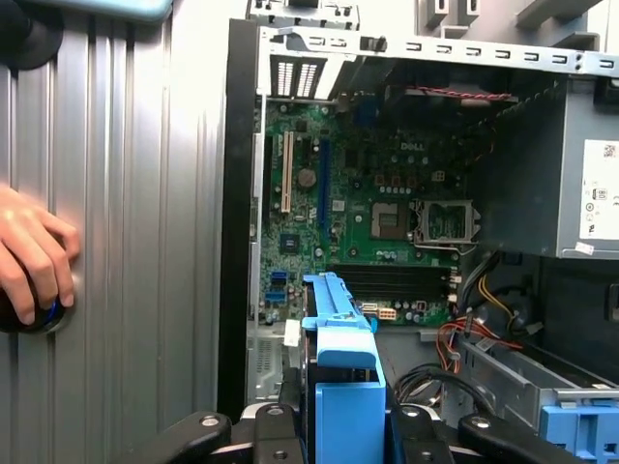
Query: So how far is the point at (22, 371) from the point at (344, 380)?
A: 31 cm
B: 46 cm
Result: B
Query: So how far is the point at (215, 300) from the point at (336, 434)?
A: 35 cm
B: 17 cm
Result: A
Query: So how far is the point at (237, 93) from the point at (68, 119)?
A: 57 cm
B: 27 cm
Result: B
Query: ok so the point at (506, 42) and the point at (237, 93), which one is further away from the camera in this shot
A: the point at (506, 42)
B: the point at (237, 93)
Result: A
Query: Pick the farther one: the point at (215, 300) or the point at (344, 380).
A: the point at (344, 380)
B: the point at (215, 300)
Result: B
